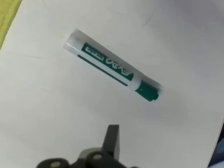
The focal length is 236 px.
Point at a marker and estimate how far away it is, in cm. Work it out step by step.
Pixel: (111, 65)
Edge pixels: (69, 37), (158, 96)
Apparent size = sqrt((158 - 69)**2 + (96 - 37)**2) = 107 px
Real size ~ 11.9 cm
Depth = focal length * real size / apparent size = 236 * 11.9 / 107 = 26.2 cm
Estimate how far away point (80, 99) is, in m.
0.287
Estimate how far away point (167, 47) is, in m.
0.271
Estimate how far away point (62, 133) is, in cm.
30.5
